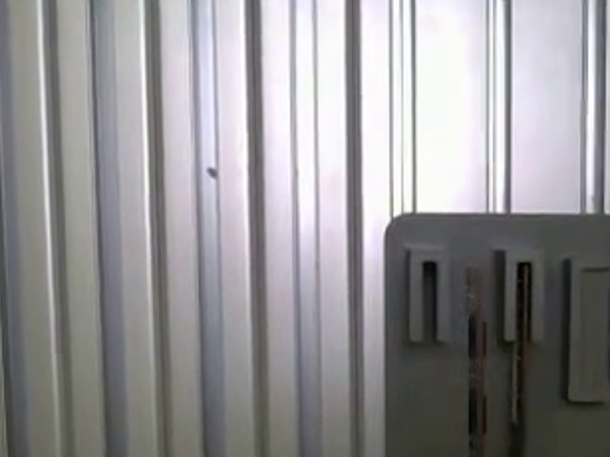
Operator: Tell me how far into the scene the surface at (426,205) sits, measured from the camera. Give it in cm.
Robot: 31.9
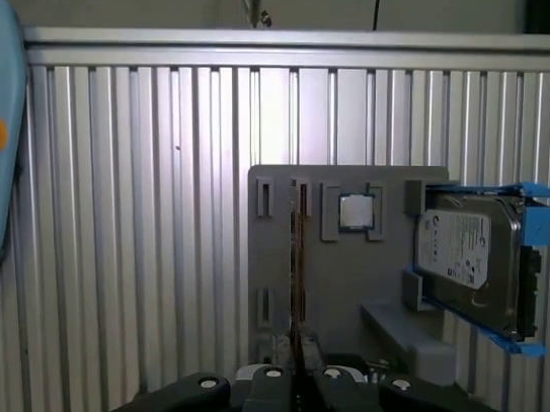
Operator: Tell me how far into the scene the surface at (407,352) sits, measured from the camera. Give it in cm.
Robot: 29.2
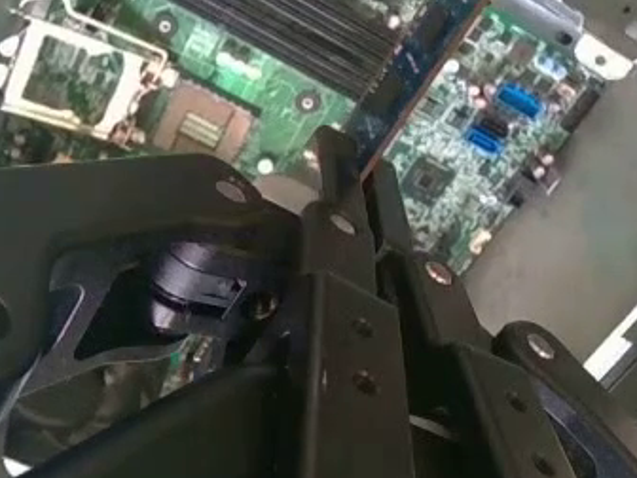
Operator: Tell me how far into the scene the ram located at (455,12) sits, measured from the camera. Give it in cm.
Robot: 13.9
